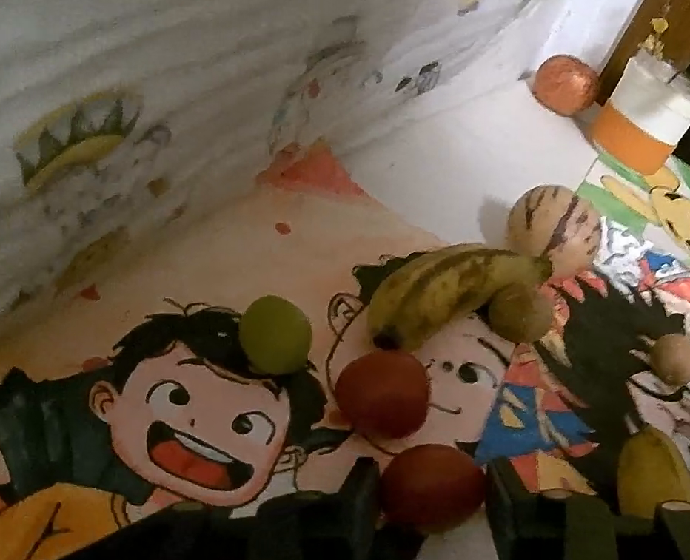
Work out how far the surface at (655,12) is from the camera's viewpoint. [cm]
Approximately 45.3 cm
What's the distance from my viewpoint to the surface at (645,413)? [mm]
Approximately 233 mm
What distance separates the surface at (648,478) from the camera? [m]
Approximately 0.171 m
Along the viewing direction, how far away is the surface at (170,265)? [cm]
Approximately 20.9 cm
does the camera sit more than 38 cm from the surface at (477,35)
No
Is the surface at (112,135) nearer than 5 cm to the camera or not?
No
